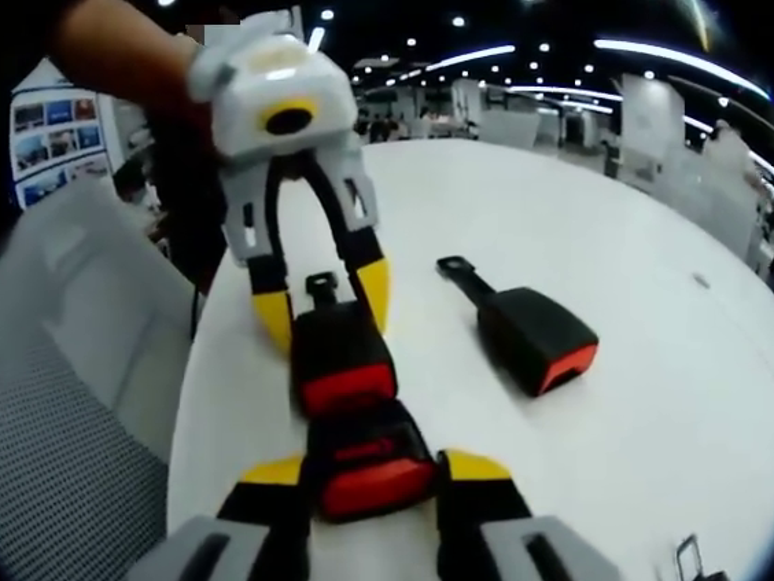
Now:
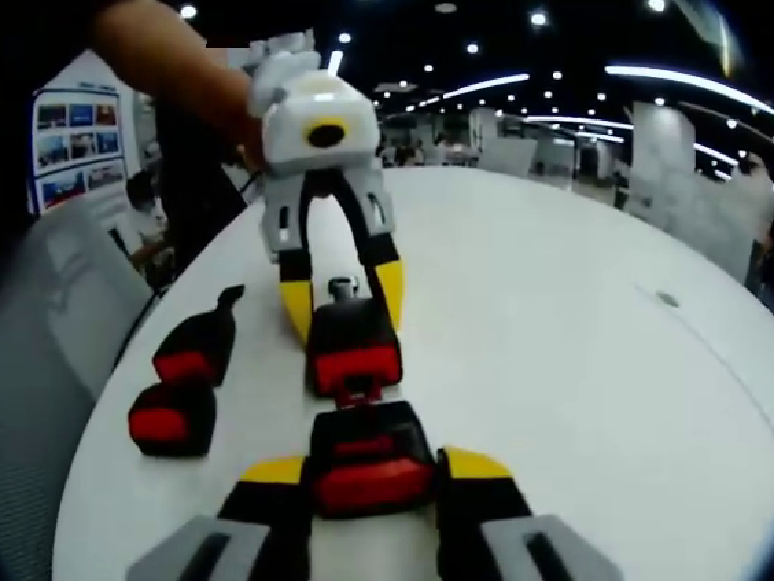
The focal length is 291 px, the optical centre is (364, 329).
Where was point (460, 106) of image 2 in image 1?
[442, 78]
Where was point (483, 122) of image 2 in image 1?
[467, 94]
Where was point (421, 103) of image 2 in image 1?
[403, 77]
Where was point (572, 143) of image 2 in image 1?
[557, 112]
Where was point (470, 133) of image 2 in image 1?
[453, 105]
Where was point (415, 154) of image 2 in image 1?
[398, 127]
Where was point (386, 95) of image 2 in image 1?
[367, 70]
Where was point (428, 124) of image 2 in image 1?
[410, 97]
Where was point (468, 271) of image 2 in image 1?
[557, 252]
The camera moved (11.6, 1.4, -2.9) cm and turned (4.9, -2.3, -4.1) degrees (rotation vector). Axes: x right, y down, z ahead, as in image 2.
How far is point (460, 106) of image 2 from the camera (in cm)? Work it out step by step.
Same point in image 1: (442, 78)
Lens distortion: too large to triangulate
Depth ≈ 418.5 cm
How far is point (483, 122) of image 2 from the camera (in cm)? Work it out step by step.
Same point in image 1: (467, 94)
Lens distortion: too large to triangulate
Depth ≈ 413.8 cm
